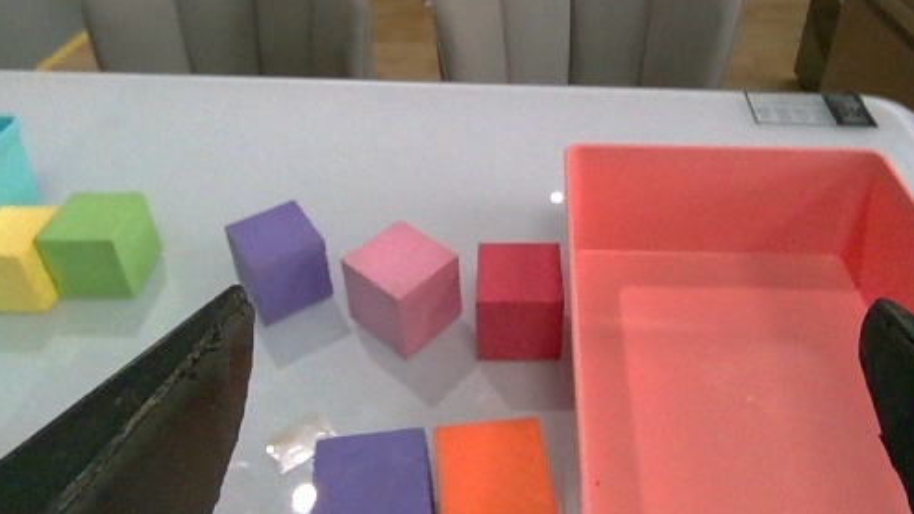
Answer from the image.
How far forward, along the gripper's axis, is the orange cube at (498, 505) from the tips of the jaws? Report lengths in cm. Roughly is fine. 16
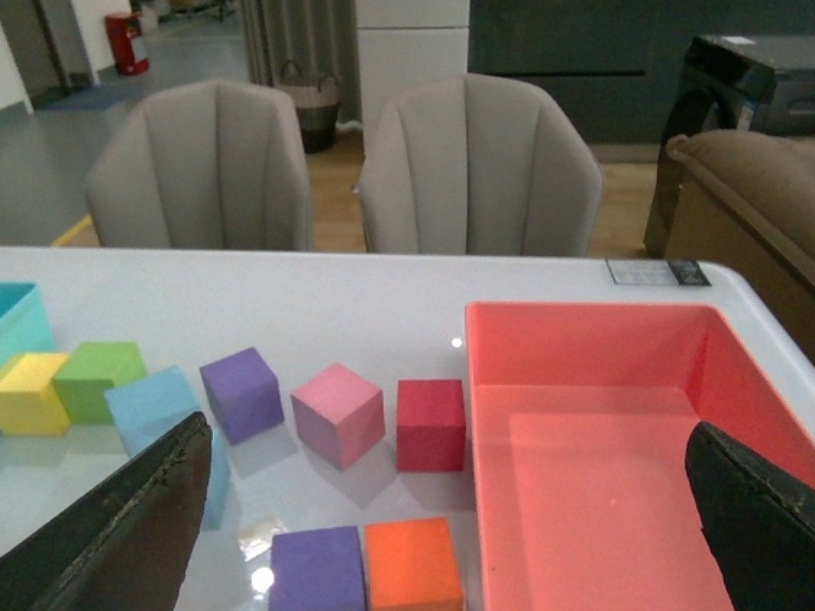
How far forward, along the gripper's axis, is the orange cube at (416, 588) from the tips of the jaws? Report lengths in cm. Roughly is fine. 16
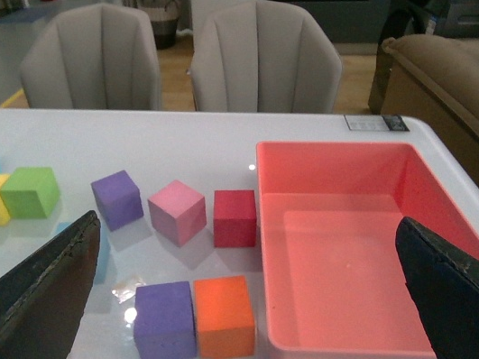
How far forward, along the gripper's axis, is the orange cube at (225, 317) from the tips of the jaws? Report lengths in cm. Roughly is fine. 16
